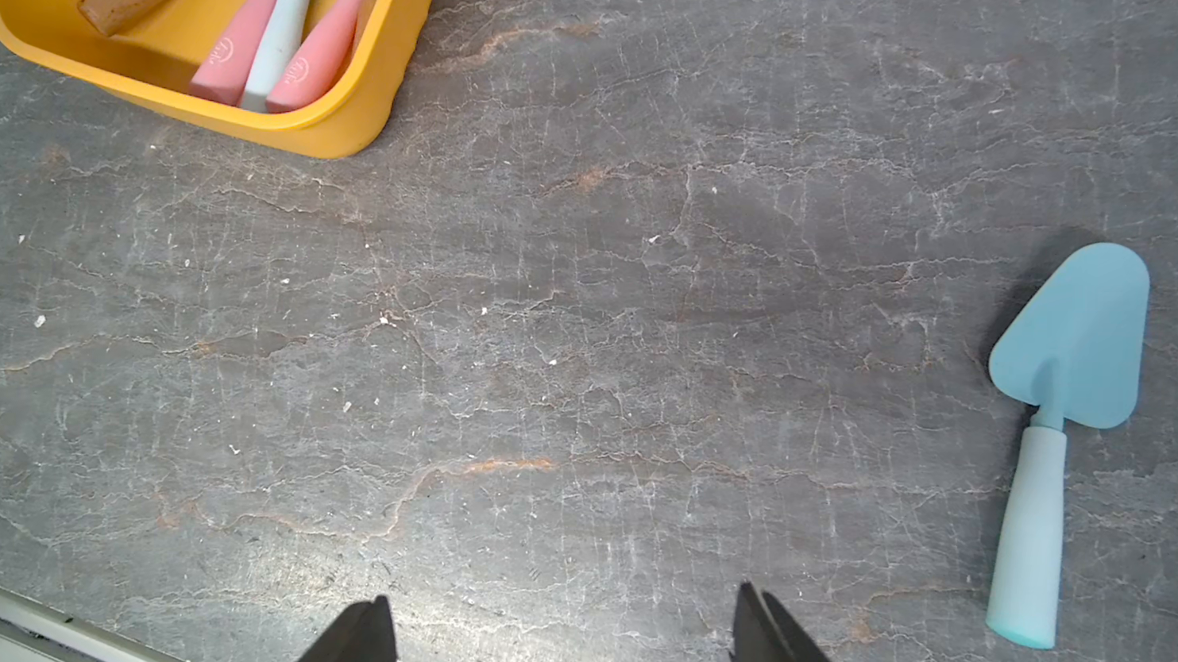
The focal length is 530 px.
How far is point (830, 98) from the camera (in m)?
0.338
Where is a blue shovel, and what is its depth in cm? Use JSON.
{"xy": [1064, 363], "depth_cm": 29.1}
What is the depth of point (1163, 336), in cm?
30.0
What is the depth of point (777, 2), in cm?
35.1
